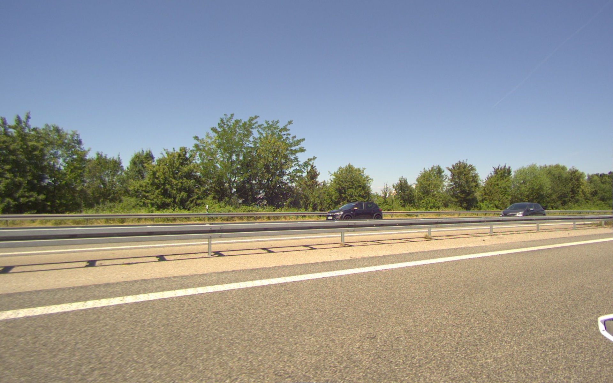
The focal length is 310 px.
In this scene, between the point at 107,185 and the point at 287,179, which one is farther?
the point at 287,179

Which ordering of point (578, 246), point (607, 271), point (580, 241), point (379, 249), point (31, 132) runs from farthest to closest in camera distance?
point (31, 132) → point (580, 241) → point (578, 246) → point (379, 249) → point (607, 271)

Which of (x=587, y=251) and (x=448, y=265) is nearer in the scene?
(x=448, y=265)

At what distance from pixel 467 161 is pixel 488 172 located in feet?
68.4

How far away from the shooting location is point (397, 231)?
13308 millimetres

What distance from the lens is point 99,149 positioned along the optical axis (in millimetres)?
30224

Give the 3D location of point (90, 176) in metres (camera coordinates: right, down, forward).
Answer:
(-17.77, -1.33, 25.59)

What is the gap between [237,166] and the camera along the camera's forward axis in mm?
31885

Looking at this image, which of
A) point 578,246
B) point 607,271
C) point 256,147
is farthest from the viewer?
point 256,147

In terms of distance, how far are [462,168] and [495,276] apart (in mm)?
45993

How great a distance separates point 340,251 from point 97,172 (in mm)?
25984

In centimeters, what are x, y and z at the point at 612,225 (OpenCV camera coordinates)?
(1737, 175, 1801)

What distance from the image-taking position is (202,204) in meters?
28.7

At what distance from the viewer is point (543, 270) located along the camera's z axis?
6.51m

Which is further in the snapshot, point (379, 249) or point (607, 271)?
point (379, 249)

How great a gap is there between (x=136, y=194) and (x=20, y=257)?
2523 centimetres

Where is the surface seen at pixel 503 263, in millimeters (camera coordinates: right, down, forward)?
(4356, 1498, 7047)

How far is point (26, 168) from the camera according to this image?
906 inches

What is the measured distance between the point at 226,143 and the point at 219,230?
908 inches

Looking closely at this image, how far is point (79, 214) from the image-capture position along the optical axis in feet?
68.6

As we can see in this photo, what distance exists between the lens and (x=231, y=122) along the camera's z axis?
30.8 metres

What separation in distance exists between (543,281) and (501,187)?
5733 cm

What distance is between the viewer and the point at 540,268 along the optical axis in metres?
6.80
